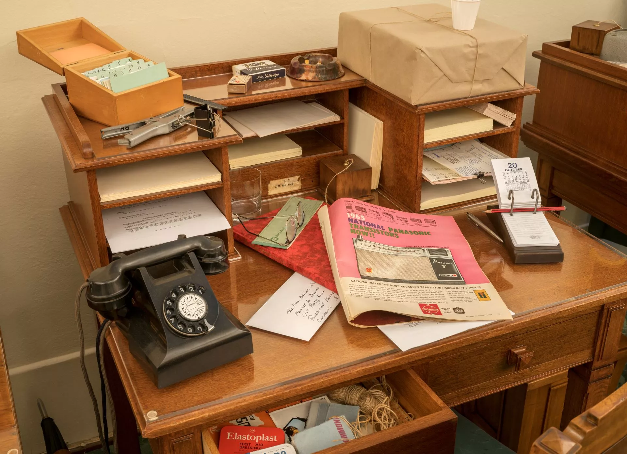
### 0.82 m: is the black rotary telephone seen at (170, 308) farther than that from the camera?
yes

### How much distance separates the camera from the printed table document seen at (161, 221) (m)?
~1.590 m

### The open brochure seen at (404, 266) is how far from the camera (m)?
~1.553 m

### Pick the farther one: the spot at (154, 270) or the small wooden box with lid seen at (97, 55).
the small wooden box with lid seen at (97, 55)

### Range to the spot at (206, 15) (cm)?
~189.3 cm

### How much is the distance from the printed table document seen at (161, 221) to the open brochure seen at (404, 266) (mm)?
~404 mm

